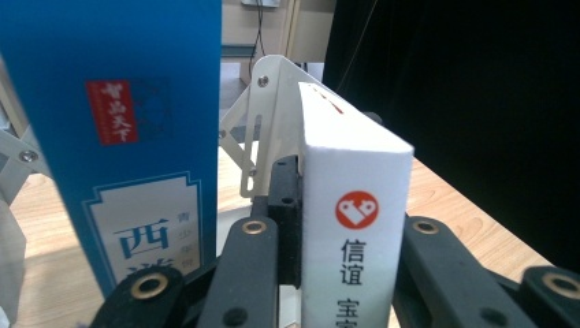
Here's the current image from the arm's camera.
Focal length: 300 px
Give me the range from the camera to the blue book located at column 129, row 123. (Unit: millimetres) 50 mm
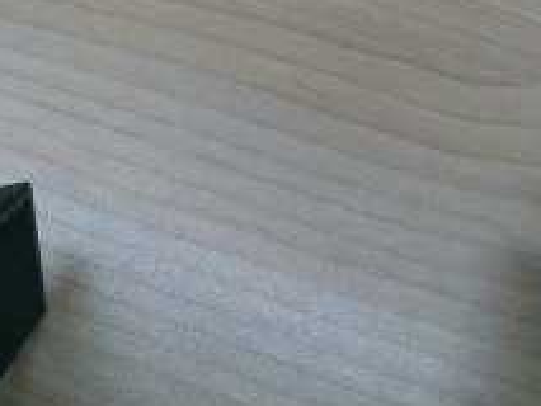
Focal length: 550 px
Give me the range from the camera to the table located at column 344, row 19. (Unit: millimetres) 125 mm
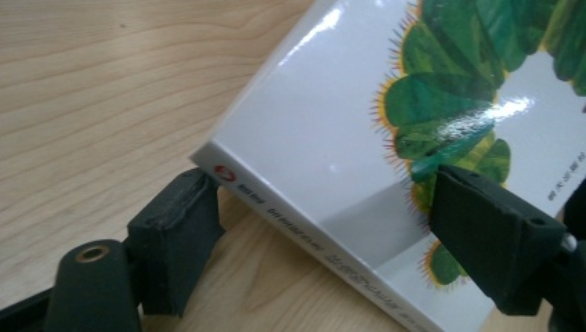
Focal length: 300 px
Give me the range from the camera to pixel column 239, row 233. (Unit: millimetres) 122 mm
